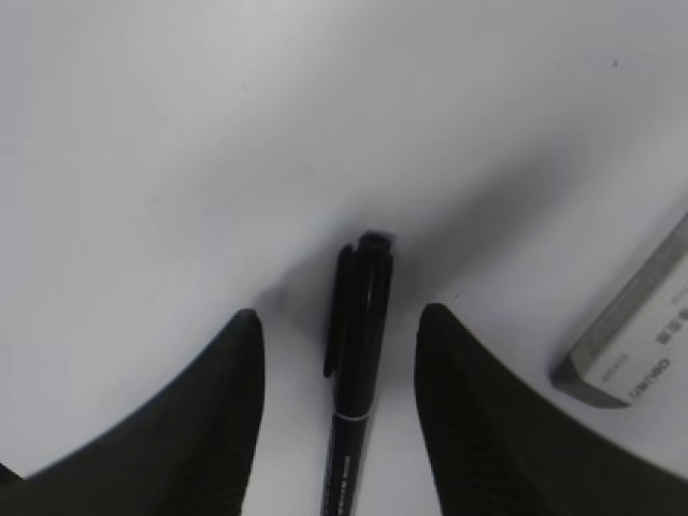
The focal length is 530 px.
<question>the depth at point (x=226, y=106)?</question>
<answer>Somewhere near 11.5 centimetres.</answer>
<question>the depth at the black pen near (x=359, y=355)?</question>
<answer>Somewhere near 12.9 centimetres.</answer>
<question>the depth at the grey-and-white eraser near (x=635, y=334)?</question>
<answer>Somewhere near 11.7 centimetres.</answer>
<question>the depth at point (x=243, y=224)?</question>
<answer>Somewhere near 12.6 centimetres.</answer>
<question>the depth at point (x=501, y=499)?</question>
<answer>Somewhere near 6.6 centimetres.</answer>
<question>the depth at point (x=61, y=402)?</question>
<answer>Somewhere near 15.6 centimetres.</answer>
